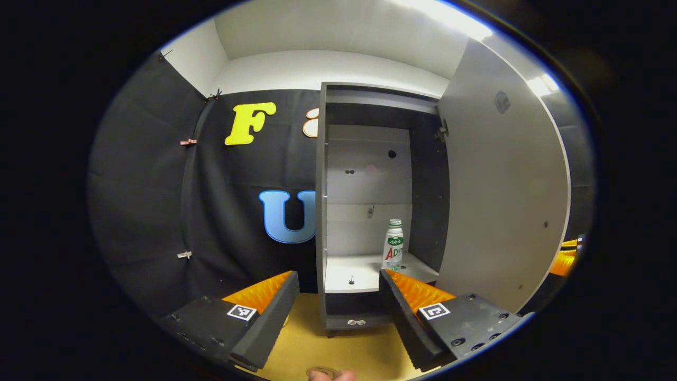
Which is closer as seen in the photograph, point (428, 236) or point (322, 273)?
point (322, 273)

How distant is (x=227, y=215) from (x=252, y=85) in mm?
937

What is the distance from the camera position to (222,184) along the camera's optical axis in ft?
2.37

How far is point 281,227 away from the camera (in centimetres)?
75.5

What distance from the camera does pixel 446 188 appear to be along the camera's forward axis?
0.41m

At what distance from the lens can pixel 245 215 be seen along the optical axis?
2.417ft

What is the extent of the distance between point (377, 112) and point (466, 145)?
0.950ft

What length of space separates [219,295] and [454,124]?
4.645 ft

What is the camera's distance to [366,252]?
63.6 centimetres

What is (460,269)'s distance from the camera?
29.3cm

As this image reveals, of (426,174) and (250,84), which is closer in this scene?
(426,174)

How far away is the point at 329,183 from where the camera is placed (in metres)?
0.64

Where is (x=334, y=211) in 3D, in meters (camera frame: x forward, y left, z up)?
(0.631, 0.010, -0.078)

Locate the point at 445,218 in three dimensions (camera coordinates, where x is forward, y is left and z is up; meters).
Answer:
(0.408, -0.307, -0.082)

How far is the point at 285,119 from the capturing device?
80.8 centimetres

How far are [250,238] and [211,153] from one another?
56.0 cm

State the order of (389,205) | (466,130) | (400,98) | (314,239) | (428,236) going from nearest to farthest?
(466,130) → (400,98) → (428,236) → (389,205) → (314,239)
